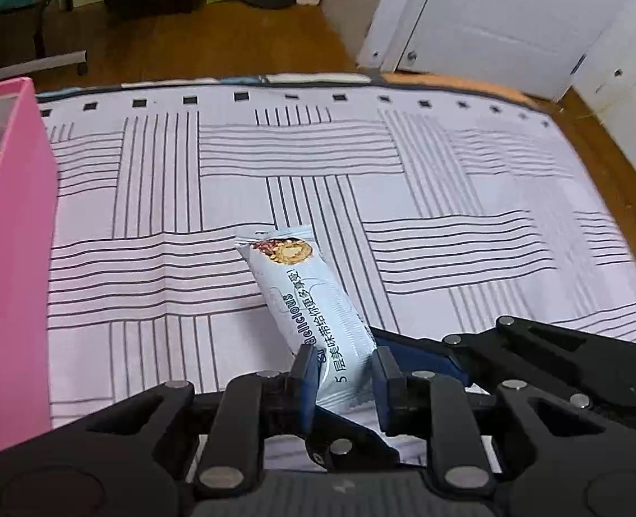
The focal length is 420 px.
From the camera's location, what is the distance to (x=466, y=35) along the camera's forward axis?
124.1 centimetres

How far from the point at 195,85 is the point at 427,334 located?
1.175ft

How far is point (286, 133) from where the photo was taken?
0.41m

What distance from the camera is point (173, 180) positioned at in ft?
1.14

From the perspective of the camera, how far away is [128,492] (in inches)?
2.07

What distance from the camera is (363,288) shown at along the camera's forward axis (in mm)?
326

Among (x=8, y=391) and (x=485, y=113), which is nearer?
(x=8, y=391)

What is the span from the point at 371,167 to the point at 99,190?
25.5 cm

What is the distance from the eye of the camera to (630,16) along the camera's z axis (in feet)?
3.61

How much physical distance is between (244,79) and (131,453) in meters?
0.47

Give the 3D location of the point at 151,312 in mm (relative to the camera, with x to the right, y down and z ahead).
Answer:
(-120, 38, 283)

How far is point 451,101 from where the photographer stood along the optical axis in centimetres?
50.0

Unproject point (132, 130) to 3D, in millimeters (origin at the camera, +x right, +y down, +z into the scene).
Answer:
(-185, -126, 373)

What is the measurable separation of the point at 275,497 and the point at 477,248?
1.165ft

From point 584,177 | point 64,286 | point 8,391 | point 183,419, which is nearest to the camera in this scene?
point 183,419

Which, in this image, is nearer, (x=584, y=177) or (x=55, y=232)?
(x=55, y=232)

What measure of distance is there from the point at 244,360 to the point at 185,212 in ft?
0.44

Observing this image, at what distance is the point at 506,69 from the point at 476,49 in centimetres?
19.4

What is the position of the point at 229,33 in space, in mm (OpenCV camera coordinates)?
(-315, -774, 1278)

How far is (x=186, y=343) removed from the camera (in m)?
0.28

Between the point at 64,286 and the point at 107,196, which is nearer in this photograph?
the point at 64,286

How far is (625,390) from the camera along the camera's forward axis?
112mm

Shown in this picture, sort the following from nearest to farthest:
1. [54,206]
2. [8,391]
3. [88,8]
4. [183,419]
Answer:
[183,419]
[8,391]
[54,206]
[88,8]
